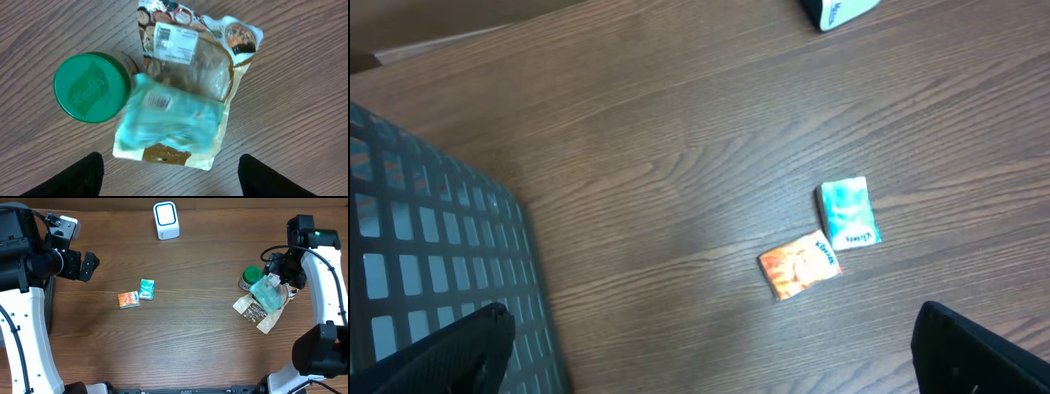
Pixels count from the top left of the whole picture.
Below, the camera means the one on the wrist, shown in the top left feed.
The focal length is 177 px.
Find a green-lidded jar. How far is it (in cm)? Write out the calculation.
Position in the image: (91, 86)
Endpoints: (53, 87), (130, 87)
Apparent size = 130 - 53 = 77 px
Actual size ≈ 6.8 cm
Distance from the camera = focal length * actual size / apparent size = 177 * 6.8 / 77 = 15.6 cm
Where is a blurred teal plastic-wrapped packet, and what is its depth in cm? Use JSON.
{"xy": [174, 117], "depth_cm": 18.7}
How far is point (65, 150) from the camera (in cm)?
26.8
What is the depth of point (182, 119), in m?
0.189
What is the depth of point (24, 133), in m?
0.257
